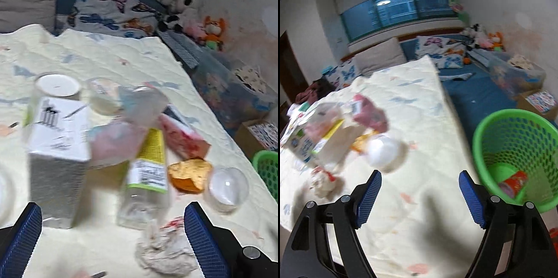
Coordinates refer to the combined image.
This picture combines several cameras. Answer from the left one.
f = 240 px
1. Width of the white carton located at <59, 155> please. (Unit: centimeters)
3.9cm
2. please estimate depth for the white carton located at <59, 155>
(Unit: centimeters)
15.0cm
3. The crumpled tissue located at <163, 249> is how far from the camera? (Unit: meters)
0.196m
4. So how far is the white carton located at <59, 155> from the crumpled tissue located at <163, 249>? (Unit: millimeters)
125mm
